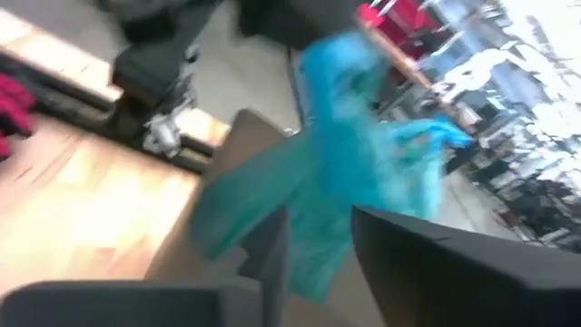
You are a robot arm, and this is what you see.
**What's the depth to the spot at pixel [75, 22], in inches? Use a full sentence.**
Looking through the camera, the spot at pixel [75, 22] is about 67.4 in away.

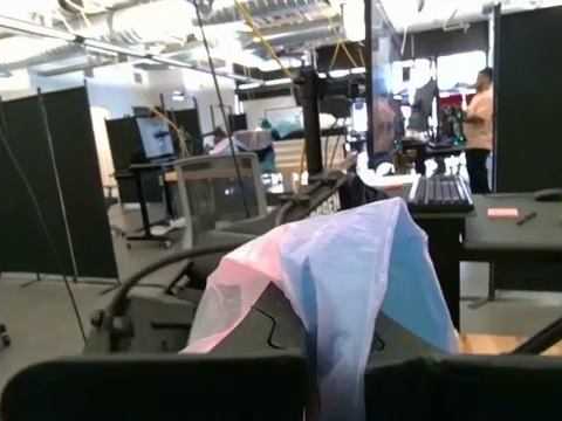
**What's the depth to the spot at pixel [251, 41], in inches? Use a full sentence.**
Looking through the camera, the spot at pixel [251, 41] is about 188.5 in away.

